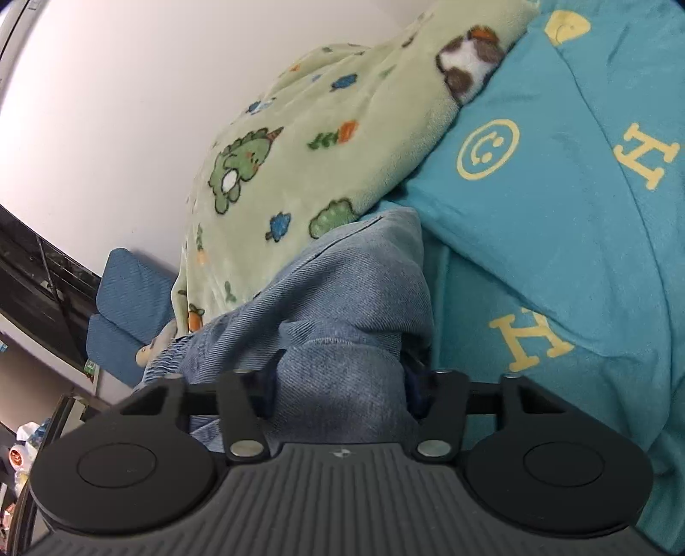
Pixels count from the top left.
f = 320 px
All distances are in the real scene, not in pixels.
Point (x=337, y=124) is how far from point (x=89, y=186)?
1.097 m or so.
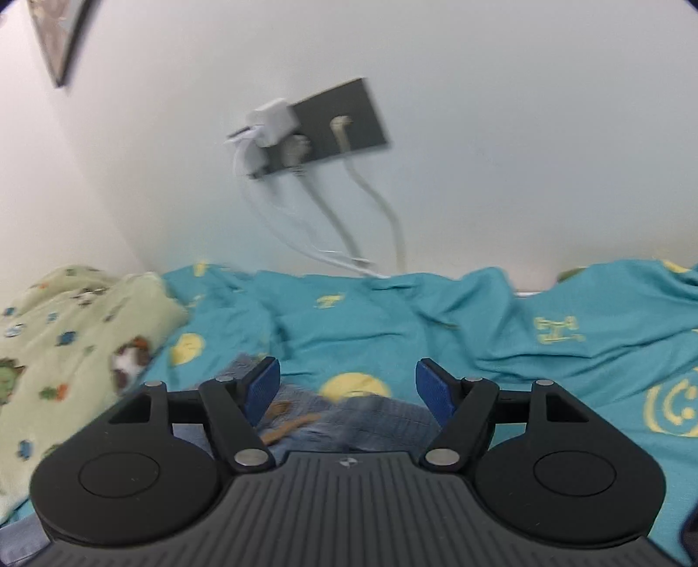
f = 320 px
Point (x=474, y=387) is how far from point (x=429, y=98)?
0.286 m or so.
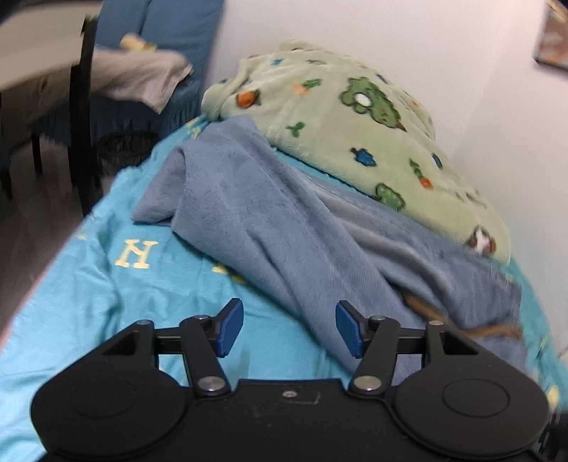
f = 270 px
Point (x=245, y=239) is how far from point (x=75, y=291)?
0.173 m or so.
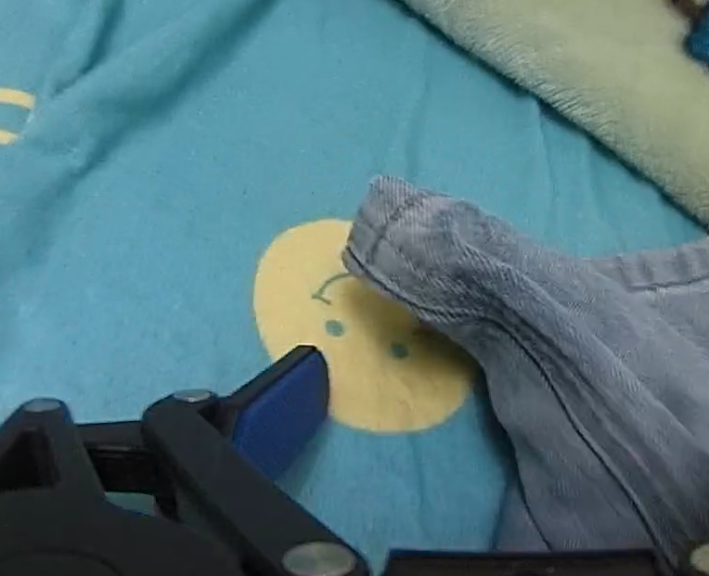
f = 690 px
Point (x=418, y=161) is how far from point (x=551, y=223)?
0.052 m or so.
